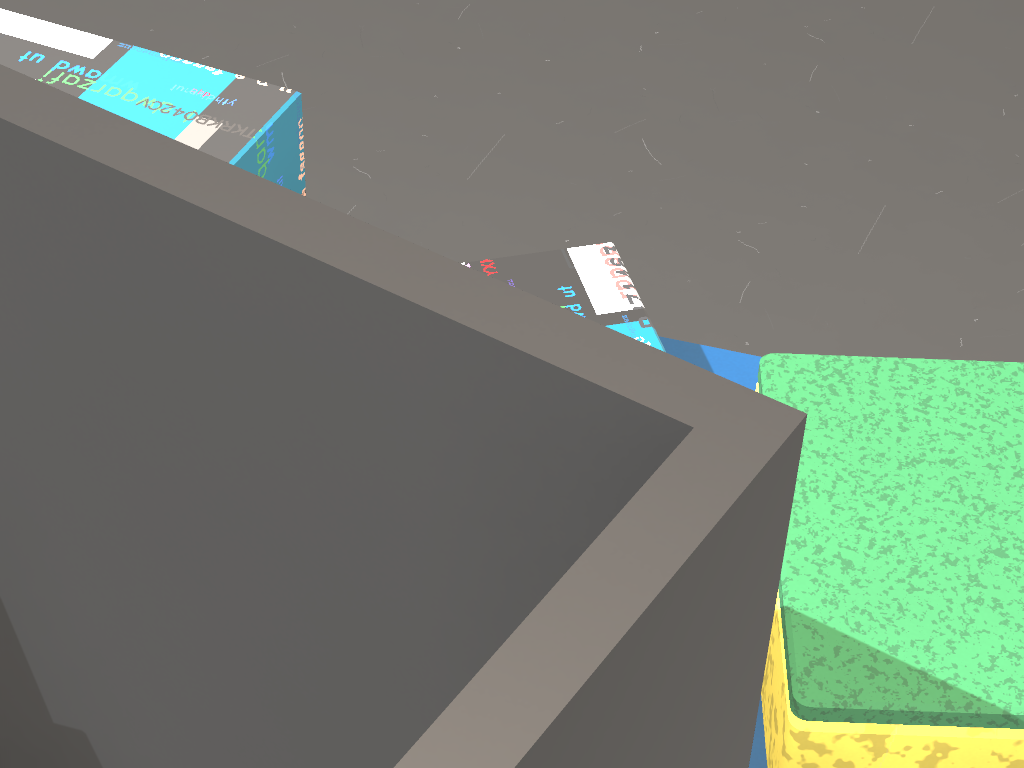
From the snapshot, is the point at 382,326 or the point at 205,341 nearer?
the point at 382,326

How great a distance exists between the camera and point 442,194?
5.983 ft

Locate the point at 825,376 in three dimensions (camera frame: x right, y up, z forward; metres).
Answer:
(0.067, 0.002, 0.451)

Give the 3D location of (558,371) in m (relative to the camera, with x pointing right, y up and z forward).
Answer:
(0.006, 0.001, 0.251)

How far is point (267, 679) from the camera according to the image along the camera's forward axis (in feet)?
1.079

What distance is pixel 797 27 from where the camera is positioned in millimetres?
2045

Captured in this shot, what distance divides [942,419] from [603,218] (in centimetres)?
137.1

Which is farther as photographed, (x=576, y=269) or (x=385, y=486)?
(x=576, y=269)

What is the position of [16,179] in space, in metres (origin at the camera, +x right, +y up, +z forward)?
(-0.069, 0.028, 0.292)

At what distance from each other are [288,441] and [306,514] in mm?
13

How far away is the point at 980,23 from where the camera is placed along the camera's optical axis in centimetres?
206.1

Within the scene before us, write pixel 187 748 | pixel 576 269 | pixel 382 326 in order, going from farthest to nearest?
pixel 576 269
pixel 187 748
pixel 382 326

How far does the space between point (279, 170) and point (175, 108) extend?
2.7 centimetres

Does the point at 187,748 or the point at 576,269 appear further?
the point at 576,269

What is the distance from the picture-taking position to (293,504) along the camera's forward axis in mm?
298

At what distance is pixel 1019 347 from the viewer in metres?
1.692

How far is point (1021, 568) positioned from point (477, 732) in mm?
227

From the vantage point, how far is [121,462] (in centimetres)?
31.7

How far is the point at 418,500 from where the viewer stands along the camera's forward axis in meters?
0.281

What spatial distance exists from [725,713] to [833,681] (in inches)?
4.93

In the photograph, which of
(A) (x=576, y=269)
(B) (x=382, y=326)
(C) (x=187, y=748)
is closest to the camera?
(B) (x=382, y=326)

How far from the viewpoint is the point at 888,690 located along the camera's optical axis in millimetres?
386
